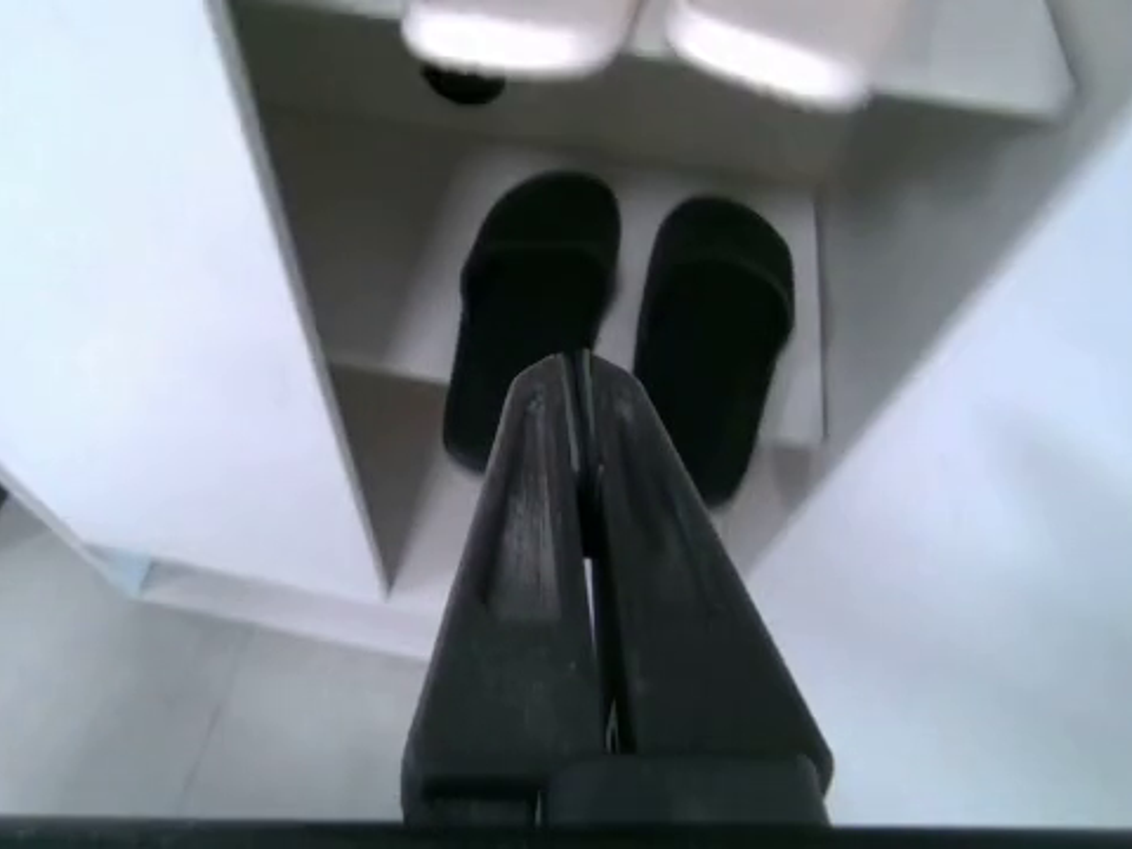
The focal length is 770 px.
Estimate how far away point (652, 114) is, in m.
0.510
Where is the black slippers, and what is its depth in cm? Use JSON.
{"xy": [536, 281], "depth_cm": 47.0}
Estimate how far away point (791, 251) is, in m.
0.469
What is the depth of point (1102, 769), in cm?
66.0
